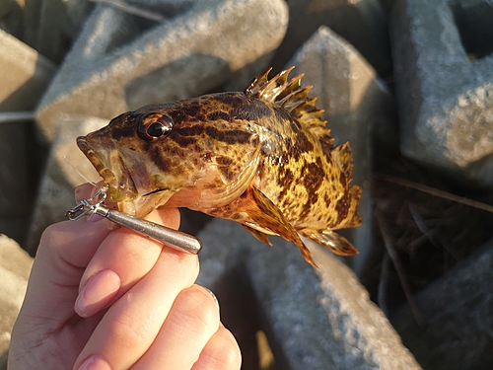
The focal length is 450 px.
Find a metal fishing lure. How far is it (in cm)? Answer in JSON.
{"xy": [135, 223], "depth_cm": 16.8}
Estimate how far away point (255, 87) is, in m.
0.21
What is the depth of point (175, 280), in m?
0.18
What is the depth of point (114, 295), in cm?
17.4
